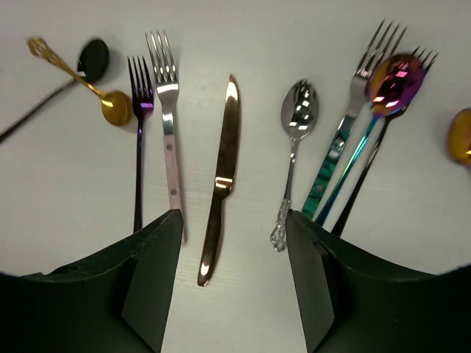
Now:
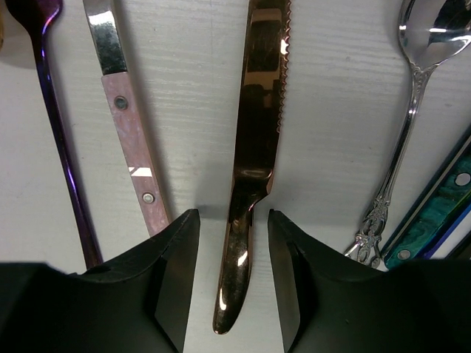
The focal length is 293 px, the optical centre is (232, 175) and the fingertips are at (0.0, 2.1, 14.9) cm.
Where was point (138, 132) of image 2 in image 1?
[174, 160]
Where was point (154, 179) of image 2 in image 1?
[177, 182]
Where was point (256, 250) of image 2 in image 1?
[225, 227]
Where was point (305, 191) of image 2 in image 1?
[249, 194]
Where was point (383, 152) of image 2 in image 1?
[283, 177]
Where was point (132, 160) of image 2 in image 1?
[169, 173]
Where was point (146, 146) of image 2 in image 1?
[176, 167]
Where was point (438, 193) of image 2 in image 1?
[310, 196]
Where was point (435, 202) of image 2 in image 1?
[309, 200]
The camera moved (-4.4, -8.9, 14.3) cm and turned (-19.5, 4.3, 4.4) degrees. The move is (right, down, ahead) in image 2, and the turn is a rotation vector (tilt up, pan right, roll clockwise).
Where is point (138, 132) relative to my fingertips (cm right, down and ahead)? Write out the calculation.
Match in image 1: (174, 160)
Lens distortion: small
With the camera's turn undone = (174, 160) rotated by (19.5, -4.3, -4.4) degrees = (140, 59)
Parallax in y = 59 - 132 = -73 px
Pixels from centre = 59 - 175 = -116 px
Depth = (focal length * move down - pixels from centre * move ahead) / parallax = (293 * (-8.9) - (-116) * 14.3) / (-73) = (-2607.7 - (-1658.8)) / (-73) = -948.9 / (-73) = 13.0 cm
Right of the camera = (x - centre x) * depth / focal length = (138 - 232) * 13.0 / 293 = -4.2 cm
Down from the camera = (y - centre y) * depth / focal length = (132 - 175) * 13.0 / 293 = -1.9 cm
Offset = (right, down, depth) - fingertips = (-4.2, -1.9, 13.0) - (0.0, 2.1, 14.9) = (-4.2, -4.0, -1.9) cm
Between the fingers? no
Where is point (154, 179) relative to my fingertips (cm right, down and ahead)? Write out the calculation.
Match in image 1: (177, 182)
Lens distortion: small
With the camera's turn undone = (177, 182) rotated by (19.5, -4.3, -4.4) degrees = (147, 84)
Parallax in y = 84 - 179 = -95 px
Pixels from centre = 84 - 175 = -91 px
Depth = (focal length * move down - pixels from centre * move ahead) / parallax = (293 * (-8.9) - (-91) * 14.3) / (-95) = (-2607.7 - (-1301.3)) / (-95) = -1306.4 / (-95) = 13.8 cm
Right of the camera = (x - centre x) * depth / focal length = (154 - 232) * 13.8 / 293 = -3.7 cm
Down from the camera = (y - centre y) * depth / focal length = (179 - 175) * 13.8 / 293 = 0.2 cm
Offset = (right, down, depth) - fingertips = (-3.7, 0.2, 13.8) - (0.0, 2.1, 14.9) = (-3.7, -1.9, -1.1) cm
Between the fingers? no
